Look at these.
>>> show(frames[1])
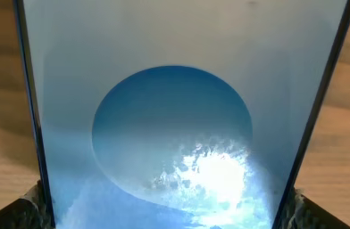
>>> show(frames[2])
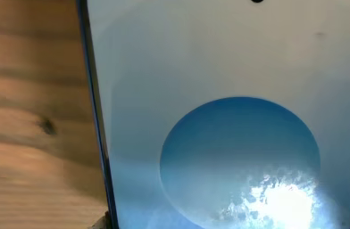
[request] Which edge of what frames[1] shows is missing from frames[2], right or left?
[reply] right
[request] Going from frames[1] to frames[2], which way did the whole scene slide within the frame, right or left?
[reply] right
